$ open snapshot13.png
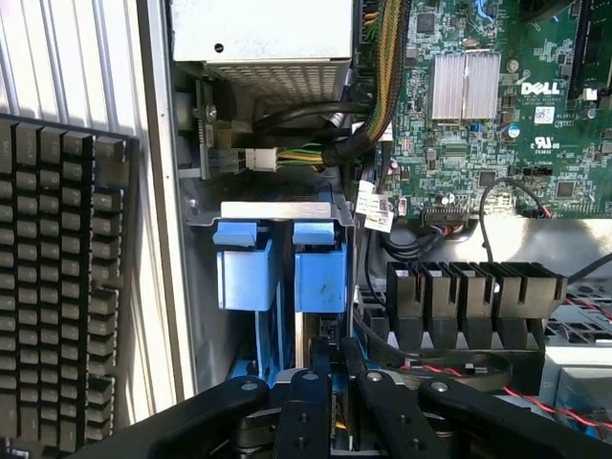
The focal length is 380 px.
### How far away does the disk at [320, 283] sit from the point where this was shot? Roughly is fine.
159mm

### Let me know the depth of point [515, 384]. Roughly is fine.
226mm

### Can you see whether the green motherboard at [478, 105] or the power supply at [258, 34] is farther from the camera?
The green motherboard

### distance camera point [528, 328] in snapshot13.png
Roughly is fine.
227mm

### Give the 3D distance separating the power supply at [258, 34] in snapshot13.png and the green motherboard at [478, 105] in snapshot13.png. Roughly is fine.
189mm

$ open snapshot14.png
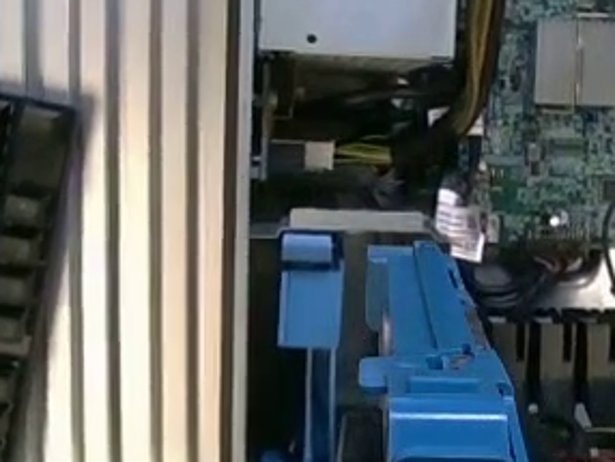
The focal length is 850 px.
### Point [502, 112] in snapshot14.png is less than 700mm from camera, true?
Yes

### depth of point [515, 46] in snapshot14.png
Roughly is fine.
411mm

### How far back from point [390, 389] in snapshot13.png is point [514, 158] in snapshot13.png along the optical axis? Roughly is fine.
175mm

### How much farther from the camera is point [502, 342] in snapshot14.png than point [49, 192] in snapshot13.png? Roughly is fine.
72mm

